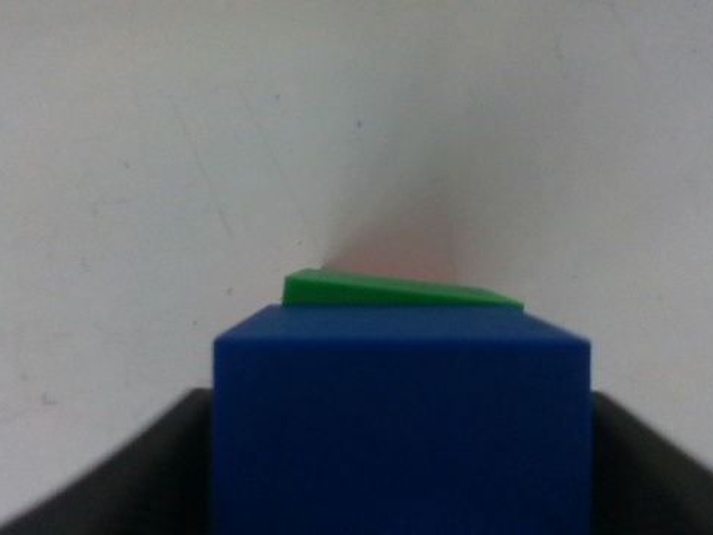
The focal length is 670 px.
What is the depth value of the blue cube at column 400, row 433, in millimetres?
106
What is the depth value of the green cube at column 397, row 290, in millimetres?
214
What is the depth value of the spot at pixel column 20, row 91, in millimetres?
228
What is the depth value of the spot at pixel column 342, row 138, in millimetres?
234
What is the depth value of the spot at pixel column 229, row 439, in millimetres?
102
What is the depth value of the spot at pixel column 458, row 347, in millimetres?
107
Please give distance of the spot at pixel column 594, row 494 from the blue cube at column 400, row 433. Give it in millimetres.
32
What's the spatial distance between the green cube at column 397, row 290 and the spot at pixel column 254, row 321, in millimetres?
62
